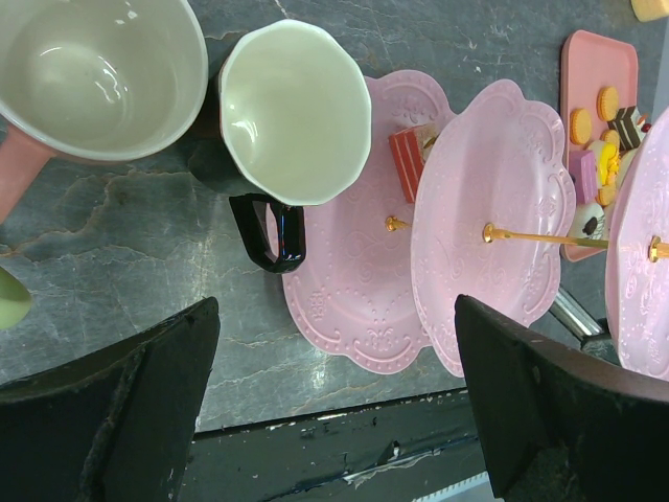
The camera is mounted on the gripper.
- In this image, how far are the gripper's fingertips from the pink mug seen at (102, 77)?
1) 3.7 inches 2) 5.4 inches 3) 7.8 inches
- 3
